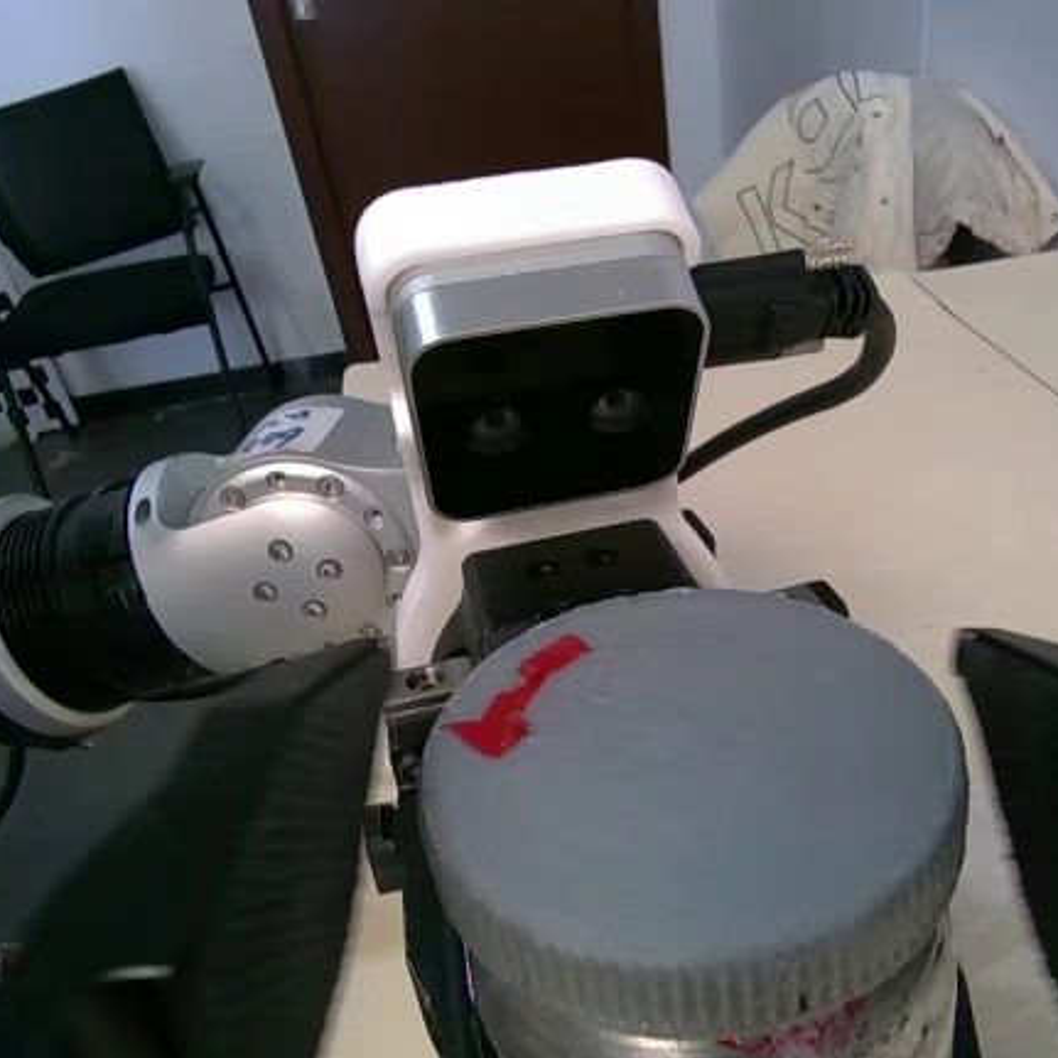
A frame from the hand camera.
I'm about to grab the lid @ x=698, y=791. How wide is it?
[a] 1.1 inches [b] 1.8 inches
[b]
